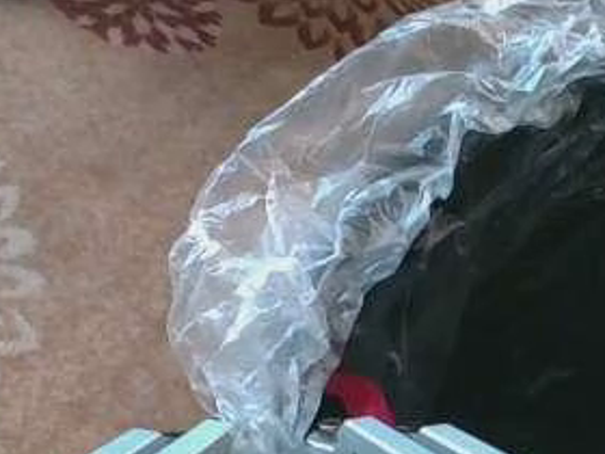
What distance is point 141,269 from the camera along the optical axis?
733mm

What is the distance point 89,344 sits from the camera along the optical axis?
2.157 ft

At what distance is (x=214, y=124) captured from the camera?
913mm

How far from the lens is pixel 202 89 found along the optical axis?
3.115 ft

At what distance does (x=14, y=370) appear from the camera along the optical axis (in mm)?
617

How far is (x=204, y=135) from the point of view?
89.5cm

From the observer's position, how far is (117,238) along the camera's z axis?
0.748 m

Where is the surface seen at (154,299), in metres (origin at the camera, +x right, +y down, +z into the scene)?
(-0.125, 0.061, 0.710)

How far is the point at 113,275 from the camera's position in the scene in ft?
2.348

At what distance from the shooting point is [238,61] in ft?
3.331

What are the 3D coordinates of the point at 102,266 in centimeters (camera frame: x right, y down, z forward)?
(-17.1, 3.4, 71.7)
